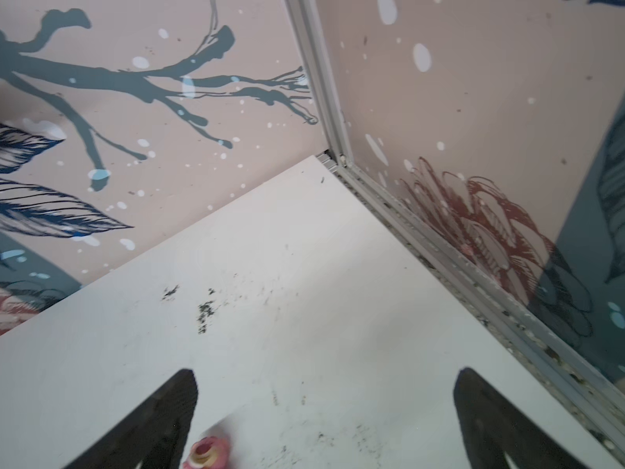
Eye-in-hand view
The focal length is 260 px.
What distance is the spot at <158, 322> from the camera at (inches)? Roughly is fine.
Approx. 16 in

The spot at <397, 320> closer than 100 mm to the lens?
No

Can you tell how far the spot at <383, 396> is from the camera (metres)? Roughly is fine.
Approx. 0.25 m

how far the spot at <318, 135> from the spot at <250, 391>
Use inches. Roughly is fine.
Approx. 18 in

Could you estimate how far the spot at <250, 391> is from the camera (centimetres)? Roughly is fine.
Approx. 30 cm

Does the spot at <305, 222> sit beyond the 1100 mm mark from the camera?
No

